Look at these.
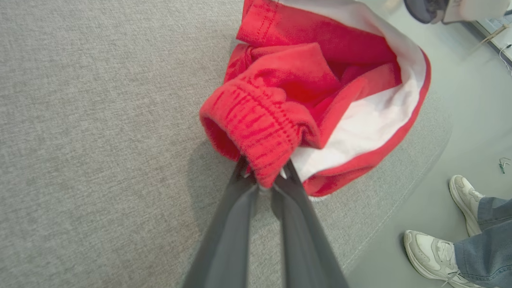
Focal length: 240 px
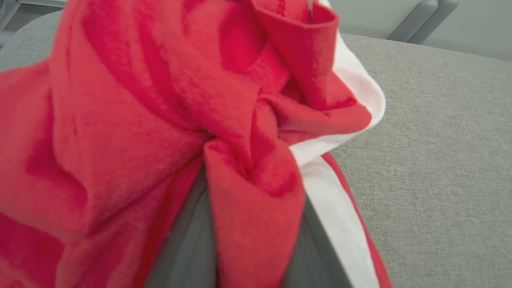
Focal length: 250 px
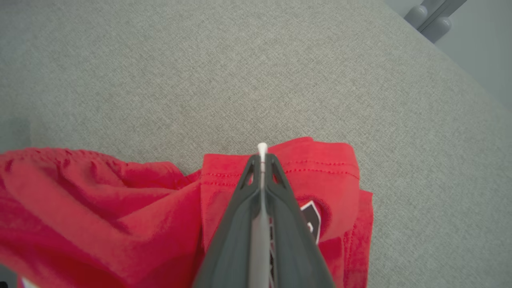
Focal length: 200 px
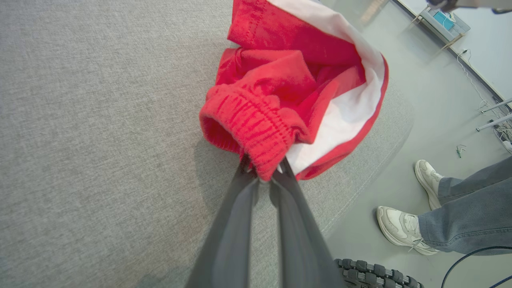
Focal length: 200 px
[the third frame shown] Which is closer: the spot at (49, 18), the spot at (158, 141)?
the spot at (158, 141)

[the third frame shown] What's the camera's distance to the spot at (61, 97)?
17.3 cm

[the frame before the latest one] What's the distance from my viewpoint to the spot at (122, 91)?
17.2 cm

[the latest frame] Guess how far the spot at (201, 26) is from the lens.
21.6 cm

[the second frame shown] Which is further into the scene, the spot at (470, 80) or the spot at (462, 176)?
the spot at (470, 80)

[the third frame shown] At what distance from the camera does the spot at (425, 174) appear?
17.4 cm

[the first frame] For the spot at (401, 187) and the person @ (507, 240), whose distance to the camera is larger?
the person @ (507, 240)

